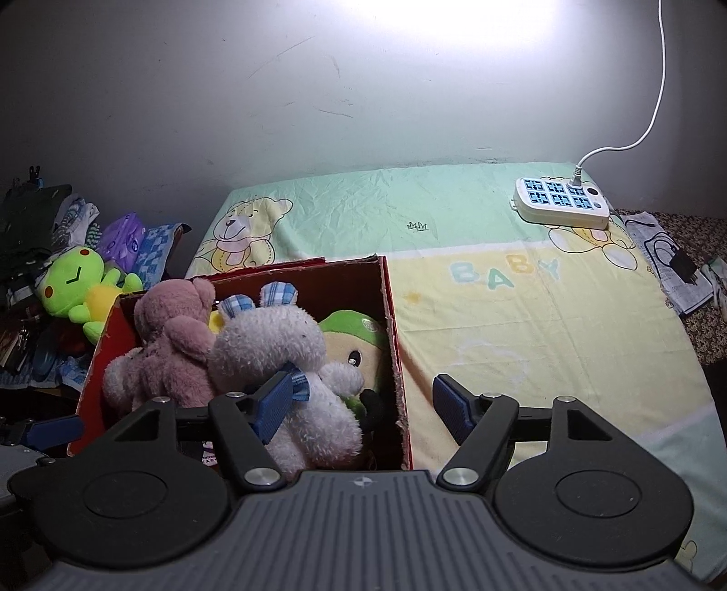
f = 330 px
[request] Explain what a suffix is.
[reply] A suffix is a group of letters added to the end of a word to change its meaning or form.
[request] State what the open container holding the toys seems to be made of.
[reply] Cardboard
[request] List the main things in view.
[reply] Plush toys, a box, a power strip, a cable
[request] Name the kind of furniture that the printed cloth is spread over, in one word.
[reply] Table
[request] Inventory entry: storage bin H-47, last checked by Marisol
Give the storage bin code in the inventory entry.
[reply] The storage bin code is H-47.
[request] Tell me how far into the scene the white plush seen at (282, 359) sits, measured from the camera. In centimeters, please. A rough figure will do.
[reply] roughly 19 centimetres
